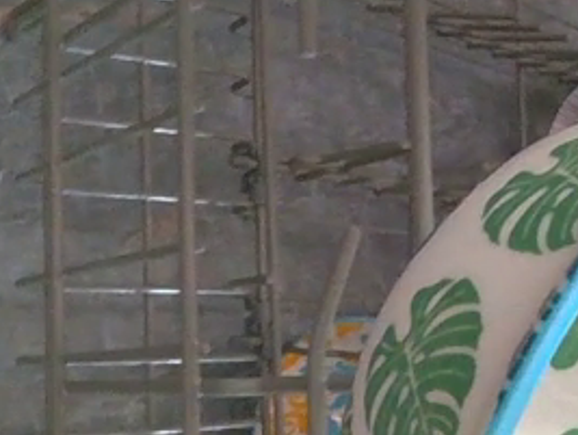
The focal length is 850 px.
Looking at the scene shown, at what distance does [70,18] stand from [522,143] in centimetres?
34.3

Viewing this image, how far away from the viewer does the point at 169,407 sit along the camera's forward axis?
16.06 inches

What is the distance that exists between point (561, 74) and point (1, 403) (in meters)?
0.487

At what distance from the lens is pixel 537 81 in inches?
25.59

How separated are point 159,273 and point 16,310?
7.0cm

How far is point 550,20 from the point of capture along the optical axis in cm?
67.6

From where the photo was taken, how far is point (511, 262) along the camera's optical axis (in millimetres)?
85

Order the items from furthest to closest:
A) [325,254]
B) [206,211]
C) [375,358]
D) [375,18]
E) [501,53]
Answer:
[501,53], [375,18], [325,254], [206,211], [375,358]

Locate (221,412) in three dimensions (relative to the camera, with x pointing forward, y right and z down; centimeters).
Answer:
(42.4, -3.3, 9.7)

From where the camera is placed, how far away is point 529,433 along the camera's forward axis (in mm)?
148

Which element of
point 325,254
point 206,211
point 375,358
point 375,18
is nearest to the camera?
point 375,358

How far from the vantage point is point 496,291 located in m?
0.084

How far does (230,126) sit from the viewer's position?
46.0 cm

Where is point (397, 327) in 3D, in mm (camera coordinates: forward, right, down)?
(99, 13, 13)

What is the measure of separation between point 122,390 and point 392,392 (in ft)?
1.044

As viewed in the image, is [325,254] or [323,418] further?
[325,254]

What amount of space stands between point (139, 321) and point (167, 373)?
0.028 metres

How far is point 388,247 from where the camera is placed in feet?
1.700

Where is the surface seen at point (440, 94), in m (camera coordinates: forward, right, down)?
(0.573, 0.102, -0.082)

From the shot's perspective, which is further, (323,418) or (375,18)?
(375,18)

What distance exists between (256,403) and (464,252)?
347mm

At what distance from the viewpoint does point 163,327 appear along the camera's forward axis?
41.4 cm

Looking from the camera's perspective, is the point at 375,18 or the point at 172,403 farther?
the point at 375,18
